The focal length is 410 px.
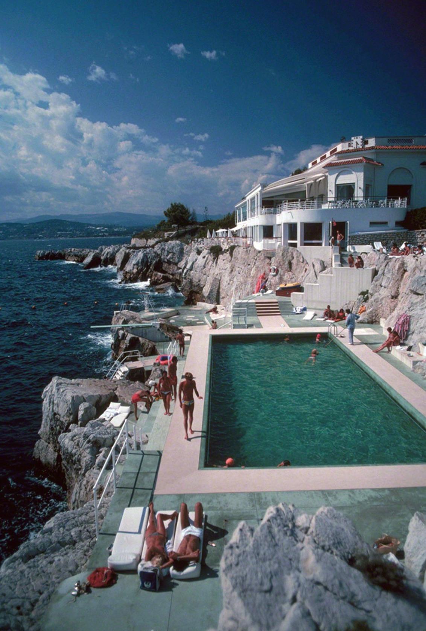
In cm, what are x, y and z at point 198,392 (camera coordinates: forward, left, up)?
(1165, 42, -219)

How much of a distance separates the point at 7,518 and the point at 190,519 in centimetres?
973

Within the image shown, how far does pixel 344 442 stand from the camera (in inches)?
409

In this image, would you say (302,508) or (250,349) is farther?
(250,349)

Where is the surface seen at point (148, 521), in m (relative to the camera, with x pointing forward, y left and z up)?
(6.76, 1.07, -3.40)

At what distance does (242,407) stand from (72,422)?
6.23 m

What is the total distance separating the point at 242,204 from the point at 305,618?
5103cm

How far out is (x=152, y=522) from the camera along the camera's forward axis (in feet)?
21.6

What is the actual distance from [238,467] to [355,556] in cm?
527

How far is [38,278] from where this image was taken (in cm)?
7781

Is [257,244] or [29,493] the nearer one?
[29,493]

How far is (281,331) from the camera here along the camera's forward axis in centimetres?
1912

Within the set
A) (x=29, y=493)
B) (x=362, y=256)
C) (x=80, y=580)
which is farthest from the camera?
(x=362, y=256)

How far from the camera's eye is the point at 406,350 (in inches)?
590

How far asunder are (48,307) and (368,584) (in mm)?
51534

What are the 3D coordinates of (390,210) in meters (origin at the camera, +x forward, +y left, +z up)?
(28.78, -12.50, 7.39)

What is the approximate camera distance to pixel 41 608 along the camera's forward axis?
5.50m

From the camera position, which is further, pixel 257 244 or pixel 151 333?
pixel 257 244

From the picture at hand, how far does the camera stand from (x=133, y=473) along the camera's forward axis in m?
8.48

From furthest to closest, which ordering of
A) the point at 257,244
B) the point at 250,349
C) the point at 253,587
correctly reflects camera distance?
the point at 257,244, the point at 250,349, the point at 253,587

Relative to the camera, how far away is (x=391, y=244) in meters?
27.3

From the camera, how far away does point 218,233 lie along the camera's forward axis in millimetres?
60562

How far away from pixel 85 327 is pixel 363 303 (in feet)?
88.5
